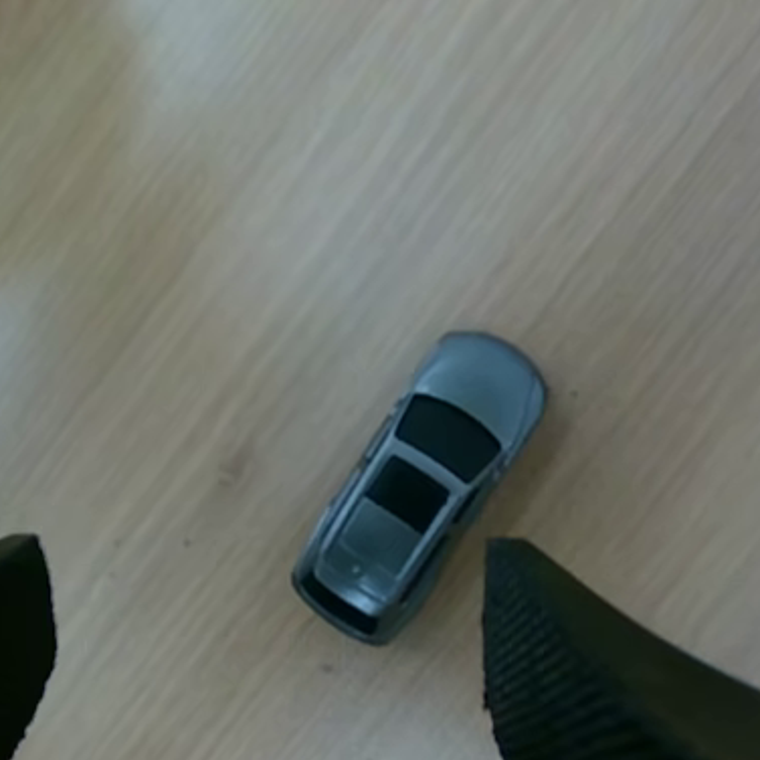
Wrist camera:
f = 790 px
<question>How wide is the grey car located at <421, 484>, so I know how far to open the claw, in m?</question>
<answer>approximately 0.025 m</answer>
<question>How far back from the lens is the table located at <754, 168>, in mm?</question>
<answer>approximately 168 mm</answer>
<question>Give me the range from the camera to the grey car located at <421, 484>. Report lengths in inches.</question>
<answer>approximately 5.9 in</answer>
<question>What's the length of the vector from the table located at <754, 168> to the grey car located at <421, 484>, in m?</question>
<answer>approximately 0.100 m</answer>
